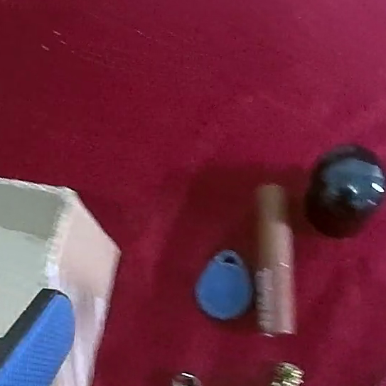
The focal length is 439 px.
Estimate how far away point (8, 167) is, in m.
0.237
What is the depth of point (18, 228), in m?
0.212
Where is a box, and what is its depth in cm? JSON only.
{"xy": [83, 234], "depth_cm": 16.8}
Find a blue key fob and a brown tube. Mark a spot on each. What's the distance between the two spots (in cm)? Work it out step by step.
Blue key fob: pixel (220, 284), depth: about 20.8 cm
Brown tube: pixel (274, 259), depth: about 20.3 cm
Gap in the image plane: about 2.9 cm
Depth gap = 20.8 - 20.3 = 0.5 cm
Total distance = sqrt(gap in the image plane^2 + depth gap^2) = sqrt(2.9^2 + 0.5^2) = 2.9 cm
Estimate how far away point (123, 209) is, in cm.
22.8
